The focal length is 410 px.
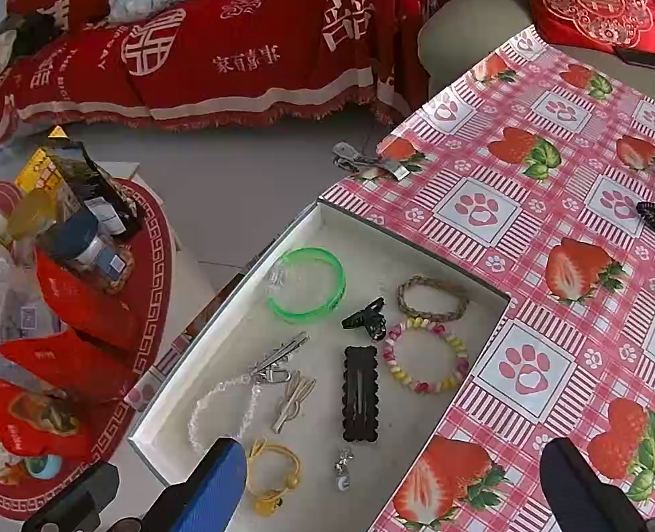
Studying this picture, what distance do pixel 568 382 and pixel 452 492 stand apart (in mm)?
140

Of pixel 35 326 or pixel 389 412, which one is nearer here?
pixel 389 412

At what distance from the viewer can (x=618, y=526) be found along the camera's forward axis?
53mm

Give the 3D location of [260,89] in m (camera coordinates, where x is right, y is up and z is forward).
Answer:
(-0.216, 0.540, 1.172)

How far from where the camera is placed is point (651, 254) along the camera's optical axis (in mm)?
351

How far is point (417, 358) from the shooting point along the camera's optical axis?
13.17 inches

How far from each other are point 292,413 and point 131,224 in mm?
590

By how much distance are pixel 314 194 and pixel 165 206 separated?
1.630 ft

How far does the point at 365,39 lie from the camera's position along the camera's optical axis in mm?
948

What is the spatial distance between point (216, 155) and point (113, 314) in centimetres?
86.2

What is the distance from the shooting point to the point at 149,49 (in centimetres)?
115.5

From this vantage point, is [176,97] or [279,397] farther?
[176,97]

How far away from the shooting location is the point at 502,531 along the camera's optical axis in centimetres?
25.2

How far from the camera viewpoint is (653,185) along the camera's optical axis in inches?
15.70

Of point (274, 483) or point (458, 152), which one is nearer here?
point (274, 483)

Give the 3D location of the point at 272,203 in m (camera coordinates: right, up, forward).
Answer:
(-0.161, 0.183, 1.184)

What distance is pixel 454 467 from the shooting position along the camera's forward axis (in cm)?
28.7
